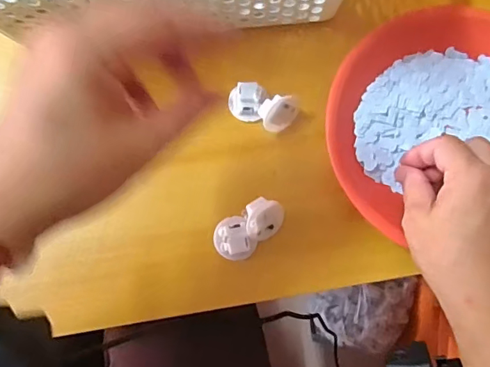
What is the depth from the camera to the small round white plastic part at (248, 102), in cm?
37.4
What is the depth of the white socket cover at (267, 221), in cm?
35.8
